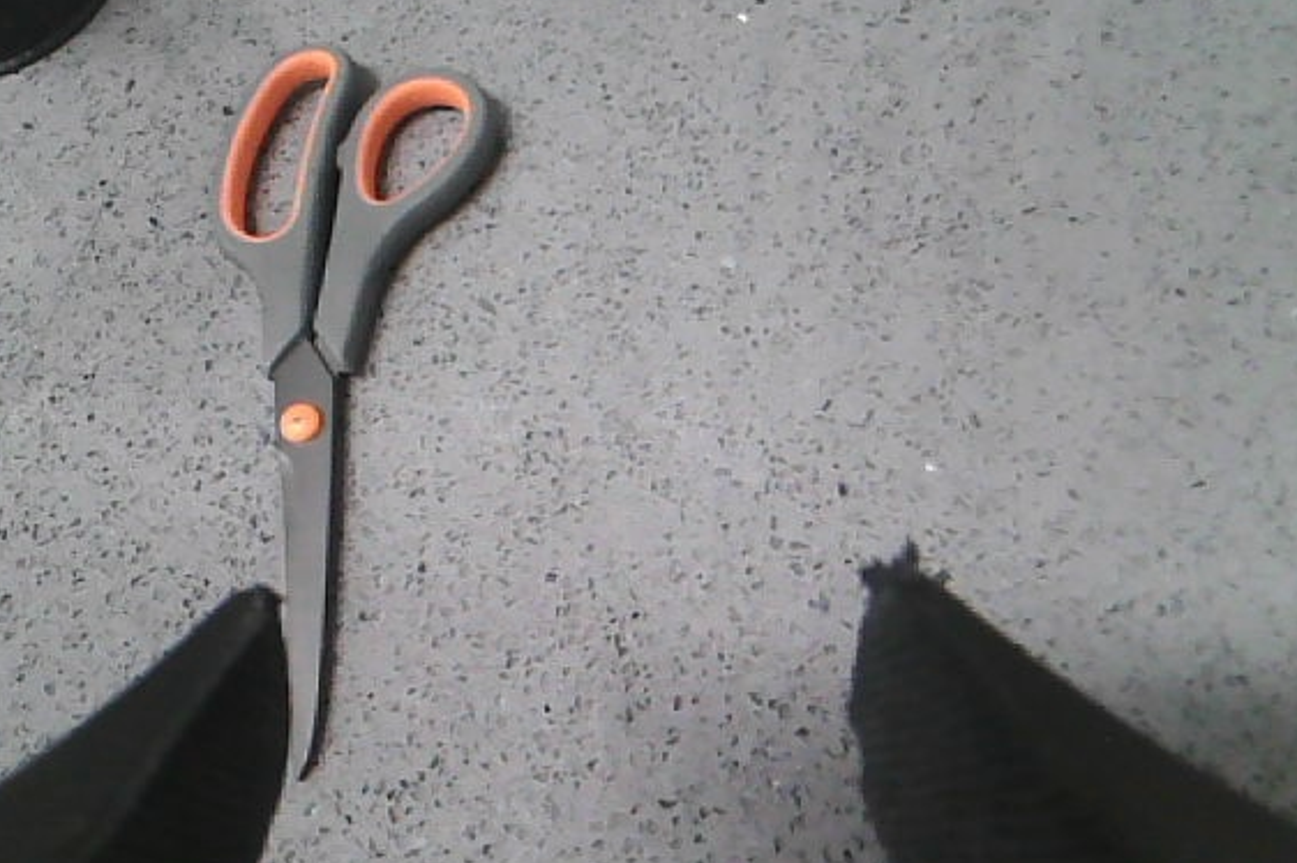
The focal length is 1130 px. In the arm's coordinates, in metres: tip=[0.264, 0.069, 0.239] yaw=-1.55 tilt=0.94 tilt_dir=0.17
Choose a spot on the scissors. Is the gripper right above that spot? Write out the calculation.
Scissors: at (321, 268)
Going straight down, the gripper lands at: (719, 847)
Error right in the picture: about -0.088 m
Error up in the picture: about 0.143 m
Picture right, in the arm's axes = (cos(yaw), sin(yaw)) = (cos(-1.55), sin(-1.55)) = (0.021, -1.000)
Picture up, in the arm's axes = (-sin(yaw), cos(yaw)) = (1.000, 0.021)
Move = error right * picture right + error up * picture up = -0.088 * (0.021, -1.000) + 0.143 * (1.000, 0.021) = (0.141, 0.091) m
Target = tip + move = (0.264, 0.069) + (0.141, 0.091) = (0.405, 0.160) m
Length of the move = sqrt(0.141^2 + 0.091^2) = 0.168 m
Lined up (within 0.02 m)? 0.168 >= 0.02, so no
